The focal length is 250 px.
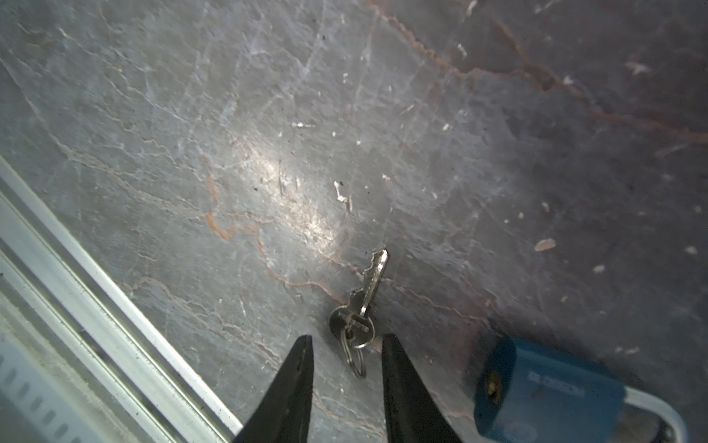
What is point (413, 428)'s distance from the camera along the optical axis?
5.7 cm

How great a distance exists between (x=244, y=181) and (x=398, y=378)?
0.086m

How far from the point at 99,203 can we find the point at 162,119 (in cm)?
5.3

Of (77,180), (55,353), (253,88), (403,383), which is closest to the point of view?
(403,383)

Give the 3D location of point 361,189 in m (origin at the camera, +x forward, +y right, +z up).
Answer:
(0.094, 0.005, 0.008)

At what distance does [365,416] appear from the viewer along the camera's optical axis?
113 mm

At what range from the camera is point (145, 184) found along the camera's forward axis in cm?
11.1

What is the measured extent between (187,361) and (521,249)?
0.160 m

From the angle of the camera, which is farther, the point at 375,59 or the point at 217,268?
the point at 217,268

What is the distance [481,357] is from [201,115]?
14.4cm

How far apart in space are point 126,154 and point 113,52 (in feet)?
0.125

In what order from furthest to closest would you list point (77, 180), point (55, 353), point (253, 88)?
point (55, 353), point (77, 180), point (253, 88)

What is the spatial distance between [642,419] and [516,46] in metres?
0.133

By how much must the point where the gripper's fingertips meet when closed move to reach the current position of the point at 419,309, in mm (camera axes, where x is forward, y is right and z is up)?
(5, 30, 14)

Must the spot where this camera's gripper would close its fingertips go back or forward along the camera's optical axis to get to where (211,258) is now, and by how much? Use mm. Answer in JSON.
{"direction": "forward", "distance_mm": 18}

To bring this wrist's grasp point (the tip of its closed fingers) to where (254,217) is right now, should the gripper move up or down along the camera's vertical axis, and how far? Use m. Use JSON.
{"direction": "up", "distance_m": 0.048}

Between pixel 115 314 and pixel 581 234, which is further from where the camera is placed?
pixel 115 314

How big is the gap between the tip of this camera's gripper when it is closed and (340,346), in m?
0.015

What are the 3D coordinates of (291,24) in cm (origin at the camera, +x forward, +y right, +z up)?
(8.8, -2.0, 6.2)

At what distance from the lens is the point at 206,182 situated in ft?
0.346

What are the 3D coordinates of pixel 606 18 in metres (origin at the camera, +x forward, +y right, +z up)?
(0.072, 0.076, 0.053)

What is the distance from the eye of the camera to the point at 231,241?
0.109m

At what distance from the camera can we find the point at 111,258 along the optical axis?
122mm

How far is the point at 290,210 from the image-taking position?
0.101m

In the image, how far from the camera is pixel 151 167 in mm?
109

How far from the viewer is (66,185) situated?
0.390ft

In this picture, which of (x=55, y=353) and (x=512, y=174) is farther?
(x=55, y=353)
